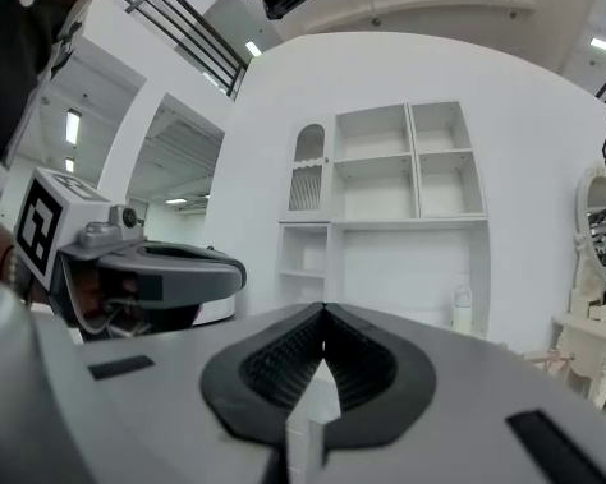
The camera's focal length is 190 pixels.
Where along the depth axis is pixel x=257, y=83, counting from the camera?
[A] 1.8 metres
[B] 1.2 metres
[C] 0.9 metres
[A]
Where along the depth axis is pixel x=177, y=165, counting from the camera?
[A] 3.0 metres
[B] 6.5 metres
[A]
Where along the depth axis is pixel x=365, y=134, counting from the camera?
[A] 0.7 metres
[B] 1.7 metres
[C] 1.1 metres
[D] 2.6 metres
[C]
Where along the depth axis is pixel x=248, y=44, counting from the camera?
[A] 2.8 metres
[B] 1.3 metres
[A]
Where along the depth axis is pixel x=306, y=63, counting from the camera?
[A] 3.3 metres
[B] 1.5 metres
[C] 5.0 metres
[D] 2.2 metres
[B]
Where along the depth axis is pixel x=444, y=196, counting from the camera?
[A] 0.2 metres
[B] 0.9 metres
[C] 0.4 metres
[B]
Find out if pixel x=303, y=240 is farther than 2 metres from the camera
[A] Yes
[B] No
[B]
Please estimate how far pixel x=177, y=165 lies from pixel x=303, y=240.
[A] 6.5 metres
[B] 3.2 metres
[B]
